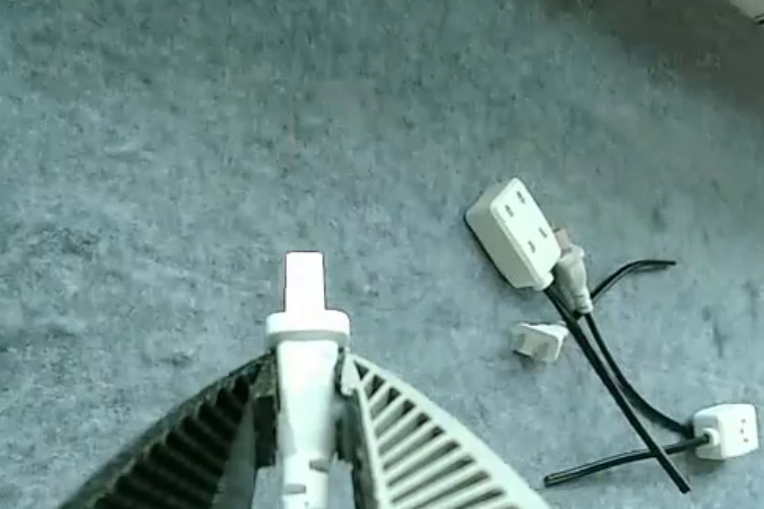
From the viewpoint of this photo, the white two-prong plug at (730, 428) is 17.2 inches away.
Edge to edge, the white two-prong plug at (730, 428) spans 1.3 inches.
